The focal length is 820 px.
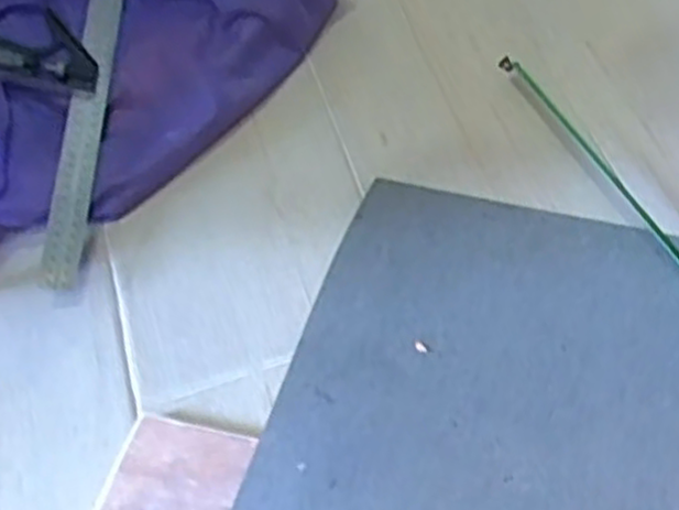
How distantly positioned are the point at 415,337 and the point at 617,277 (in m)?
0.158

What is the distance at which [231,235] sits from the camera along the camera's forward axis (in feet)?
2.162

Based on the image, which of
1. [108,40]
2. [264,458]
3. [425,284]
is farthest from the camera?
[108,40]

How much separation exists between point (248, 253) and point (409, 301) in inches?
5.57

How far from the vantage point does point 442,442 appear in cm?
51.6

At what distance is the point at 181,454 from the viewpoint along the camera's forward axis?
548 mm

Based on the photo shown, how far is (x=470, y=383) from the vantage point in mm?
536

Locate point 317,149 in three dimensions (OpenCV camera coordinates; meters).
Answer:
(-0.016, -0.087, 0.695)

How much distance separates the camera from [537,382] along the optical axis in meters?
0.531

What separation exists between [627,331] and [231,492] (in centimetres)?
28.5

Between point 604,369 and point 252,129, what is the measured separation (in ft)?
1.156

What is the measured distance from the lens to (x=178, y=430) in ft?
1.828

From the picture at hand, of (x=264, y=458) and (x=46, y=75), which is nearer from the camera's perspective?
(x=264, y=458)

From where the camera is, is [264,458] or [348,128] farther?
[348,128]

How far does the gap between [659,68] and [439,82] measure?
0.195m

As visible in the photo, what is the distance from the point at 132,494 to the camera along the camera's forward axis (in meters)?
0.537

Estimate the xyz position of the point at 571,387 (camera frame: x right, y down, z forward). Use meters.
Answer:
(0.154, 0.088, 0.526)

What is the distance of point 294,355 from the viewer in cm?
57.7

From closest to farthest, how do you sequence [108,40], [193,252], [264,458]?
[264,458] → [193,252] → [108,40]

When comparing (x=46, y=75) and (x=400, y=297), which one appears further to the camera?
(x=46, y=75)

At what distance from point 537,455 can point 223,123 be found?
37.4cm

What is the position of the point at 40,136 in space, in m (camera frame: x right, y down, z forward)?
(-0.228, -0.091, 0.680)

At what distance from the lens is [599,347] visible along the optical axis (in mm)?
540
